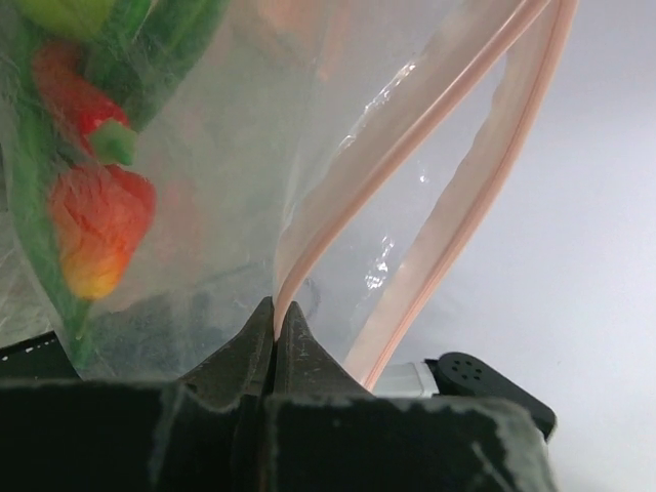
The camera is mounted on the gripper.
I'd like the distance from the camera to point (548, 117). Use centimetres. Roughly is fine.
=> 58 centimeters
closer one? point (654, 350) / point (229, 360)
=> Point (229, 360)
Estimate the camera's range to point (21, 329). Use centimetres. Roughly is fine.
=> 35 centimeters
